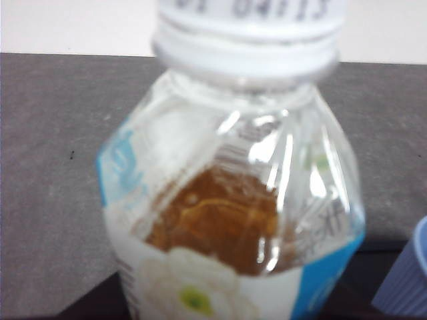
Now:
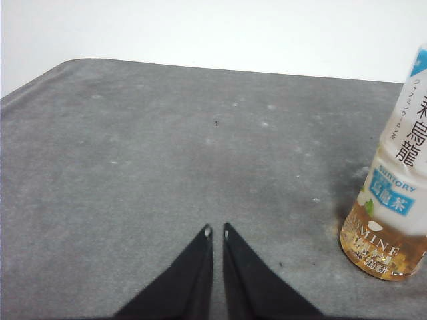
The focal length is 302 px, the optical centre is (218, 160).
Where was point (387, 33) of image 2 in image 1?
[296, 5]
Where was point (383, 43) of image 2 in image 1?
[292, 17]
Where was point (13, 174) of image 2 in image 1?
out of view
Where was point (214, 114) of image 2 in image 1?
[74, 138]
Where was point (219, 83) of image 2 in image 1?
[96, 80]
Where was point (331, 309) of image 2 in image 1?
out of view
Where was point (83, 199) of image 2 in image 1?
out of view
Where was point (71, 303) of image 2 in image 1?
out of view
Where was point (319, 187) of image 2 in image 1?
hidden
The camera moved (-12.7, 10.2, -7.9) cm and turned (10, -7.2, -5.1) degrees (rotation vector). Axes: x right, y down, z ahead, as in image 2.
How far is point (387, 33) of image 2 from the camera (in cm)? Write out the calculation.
Match in image 1: (296, 5)
Lens distortion: small
Corrected for the turn = (296, 5) rotated by (-10, 7.2, 5.1) degrees = (342, 70)
Parallax in x = 342 - 387 = -45 px
Pixels from centre = 342 - 218 = 124 px
Depth = (focal length * move right - pixels from centre * move ahead) / parallax = (302 * (-12.7) - 124 * (-7.9)) / (-45) = (-3835.4 - (-979.6)) / (-45) = -2855.8 / (-45) = 63.5 cm
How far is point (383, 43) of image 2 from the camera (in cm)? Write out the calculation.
Match in image 1: (292, 17)
Lens distortion: small
Corrected for the turn = (292, 17) rotated by (-10, 7.2, 5.1) degrees = (338, 81)
Parallax in x = 338 - 383 = -45 px
Pixels from centre = 338 - 218 = 120 px
Depth = (focal length * move right - pixels from centre * move ahead) / parallax = (302 * (-12.7) - 120 * (-7.9)) / (-45) = (-3835.4 - (-948)) / (-45) = -2887.4 / (-45) = 64.2 cm
